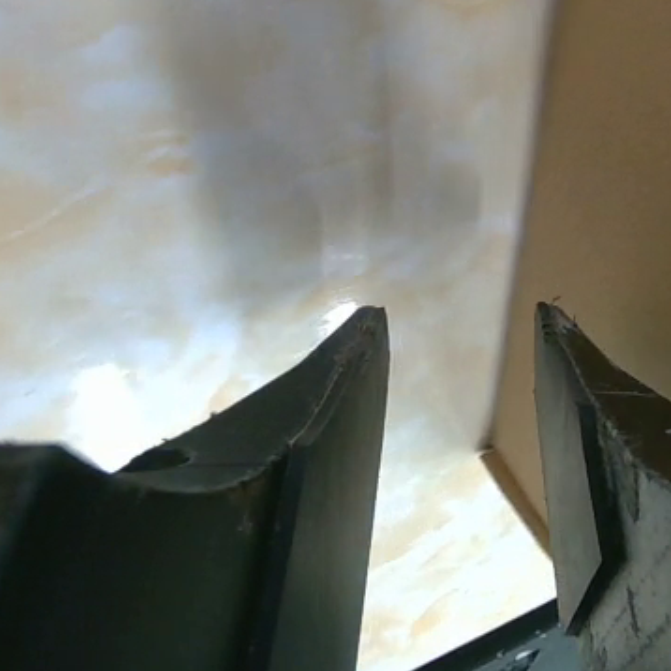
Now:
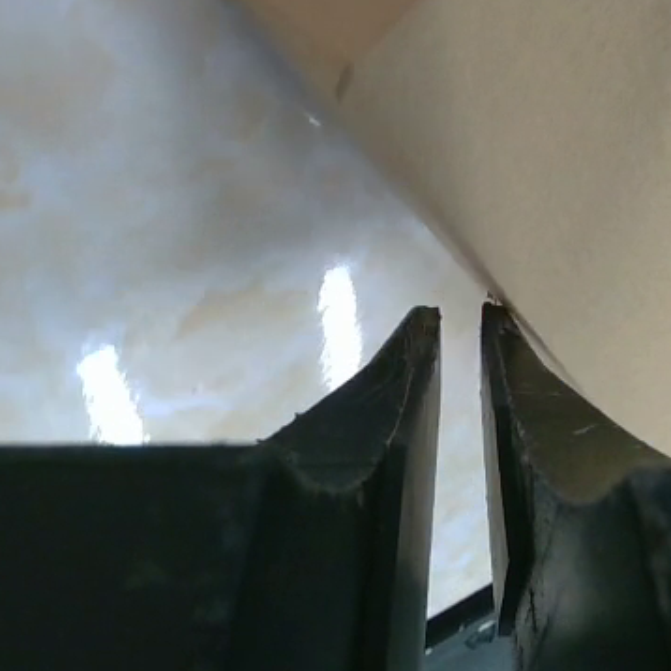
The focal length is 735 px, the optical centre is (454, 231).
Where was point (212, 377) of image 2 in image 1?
hidden
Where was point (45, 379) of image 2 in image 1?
[171, 346]
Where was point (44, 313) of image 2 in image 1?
[182, 280]
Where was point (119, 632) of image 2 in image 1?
on the gripper
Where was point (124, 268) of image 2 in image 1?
[259, 244]
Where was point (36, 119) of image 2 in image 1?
[210, 89]
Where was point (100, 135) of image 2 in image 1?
[261, 111]
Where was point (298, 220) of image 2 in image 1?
[418, 213]
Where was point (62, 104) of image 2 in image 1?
[235, 77]
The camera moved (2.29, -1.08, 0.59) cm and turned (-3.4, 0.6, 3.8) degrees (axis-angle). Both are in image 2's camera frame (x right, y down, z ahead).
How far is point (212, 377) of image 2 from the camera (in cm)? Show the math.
Match in image 1: hidden, so can't triangulate
Depth ≈ 16.5 cm
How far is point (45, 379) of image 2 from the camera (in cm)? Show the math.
Match in image 1: (171, 346)
Lens distortion: small
Without the rotation = (171, 346) rotated by (3.4, -0.6, -3.8) degrees = (171, 321)
Parallax in x = 171 - 45 = 126 px
Pixels from centre = 171 - 454 = -283 px
Depth = (focal length × move right - pixels from centre × move ahead) / parallax = (735 × 2.29 - (-283) × 0.59) / 126 = (1683.15 - (-166.97)) / 126 = 1850.12 / 126 = 14.7 cm
